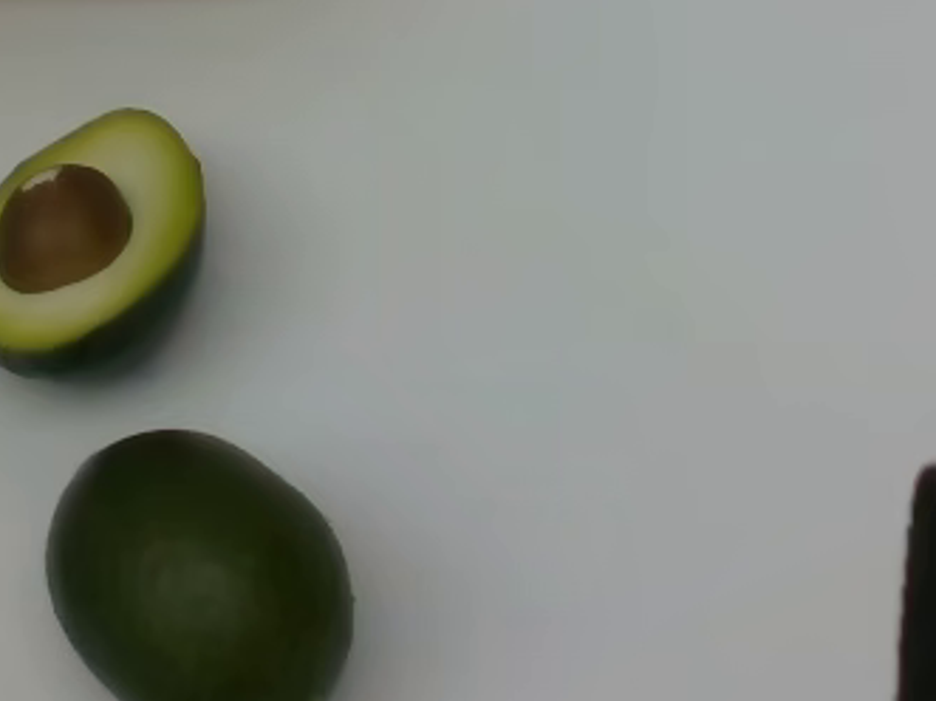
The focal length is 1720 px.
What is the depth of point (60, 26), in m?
0.538
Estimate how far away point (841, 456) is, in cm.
44.1
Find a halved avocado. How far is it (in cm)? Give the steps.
Position in the image: (72, 269)
Edge pixels: (12, 173), (166, 327)
Size in the image = sqrt((166 - 12)**2 + (327 - 173)**2) = 218 px
Real size ~ 5.8 cm
Distance = focal length * real size / size in the image = 1720 * 5.8 / 218 = 45.8 cm
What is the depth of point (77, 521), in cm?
37.7
